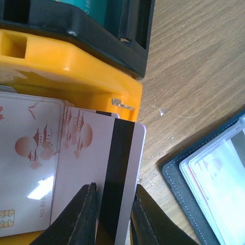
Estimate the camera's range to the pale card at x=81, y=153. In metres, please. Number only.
0.101
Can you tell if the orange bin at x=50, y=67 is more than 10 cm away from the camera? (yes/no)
No
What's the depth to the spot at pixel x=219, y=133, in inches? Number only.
6.3
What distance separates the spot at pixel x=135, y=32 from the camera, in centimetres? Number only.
9.8
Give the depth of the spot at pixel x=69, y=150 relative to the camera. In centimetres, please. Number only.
11.3
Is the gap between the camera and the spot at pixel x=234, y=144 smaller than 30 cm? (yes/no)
Yes
